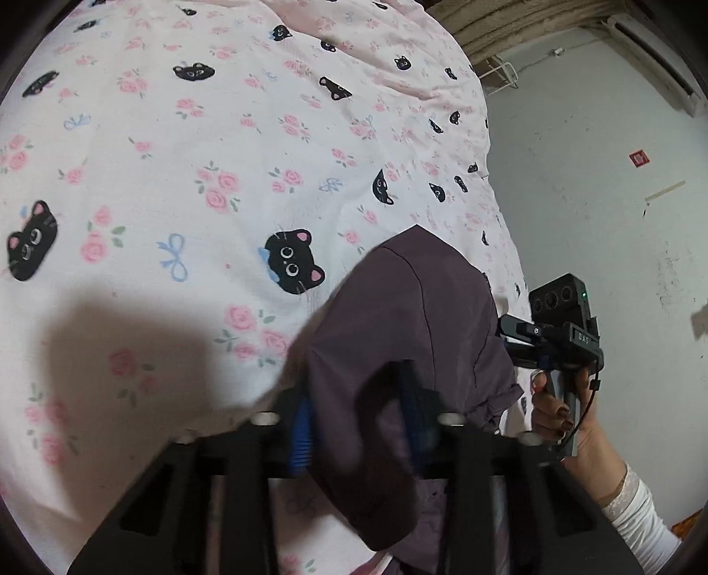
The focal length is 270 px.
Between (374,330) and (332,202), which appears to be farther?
(332,202)

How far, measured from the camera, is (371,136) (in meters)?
0.219

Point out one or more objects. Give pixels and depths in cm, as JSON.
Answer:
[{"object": "hooded jacket", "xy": [412, 310], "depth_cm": 12.4}, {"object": "cat-print bedspread", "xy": [186, 146], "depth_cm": 10.0}]

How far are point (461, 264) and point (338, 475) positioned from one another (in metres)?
0.146

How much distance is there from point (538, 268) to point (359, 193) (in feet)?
4.249

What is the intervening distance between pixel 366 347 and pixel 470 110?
1.908ft

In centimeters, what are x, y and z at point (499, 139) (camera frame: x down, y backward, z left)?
(-95.4, -124.2, -85.2)

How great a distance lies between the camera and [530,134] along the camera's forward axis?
1.097m

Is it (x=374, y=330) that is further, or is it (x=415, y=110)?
(x=415, y=110)

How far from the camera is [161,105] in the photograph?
0.092 m

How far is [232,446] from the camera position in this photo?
0.213 ft

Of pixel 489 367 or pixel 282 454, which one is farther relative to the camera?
pixel 489 367

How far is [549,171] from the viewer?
104.2 cm

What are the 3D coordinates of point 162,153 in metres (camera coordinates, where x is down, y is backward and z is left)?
(-0.069, -0.090, 0.091)

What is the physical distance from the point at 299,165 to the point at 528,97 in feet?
6.034

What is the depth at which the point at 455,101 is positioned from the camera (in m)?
0.404

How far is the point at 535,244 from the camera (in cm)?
112.7

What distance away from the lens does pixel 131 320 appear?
0.072 m
